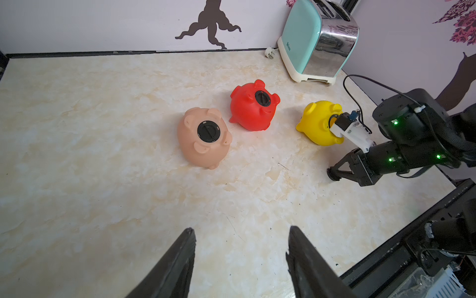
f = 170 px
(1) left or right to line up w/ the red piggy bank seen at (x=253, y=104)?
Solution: right
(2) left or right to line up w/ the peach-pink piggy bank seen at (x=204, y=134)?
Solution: left
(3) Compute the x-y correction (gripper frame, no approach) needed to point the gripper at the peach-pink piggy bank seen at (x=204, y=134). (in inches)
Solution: left: 2.7 and down: 1.6
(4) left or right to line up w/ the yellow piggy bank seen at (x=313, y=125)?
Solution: right
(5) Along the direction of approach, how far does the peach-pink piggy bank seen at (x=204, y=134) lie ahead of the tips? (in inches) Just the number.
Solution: 8.8
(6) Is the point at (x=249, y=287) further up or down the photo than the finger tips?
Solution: down
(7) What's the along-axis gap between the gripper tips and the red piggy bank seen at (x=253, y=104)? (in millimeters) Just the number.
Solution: 316
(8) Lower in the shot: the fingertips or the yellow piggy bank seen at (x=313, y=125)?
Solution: the fingertips
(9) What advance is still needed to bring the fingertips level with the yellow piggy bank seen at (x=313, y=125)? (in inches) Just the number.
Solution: 14.0
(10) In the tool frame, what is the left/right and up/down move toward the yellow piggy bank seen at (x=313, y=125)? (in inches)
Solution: right: 7.7 and down: 3.0
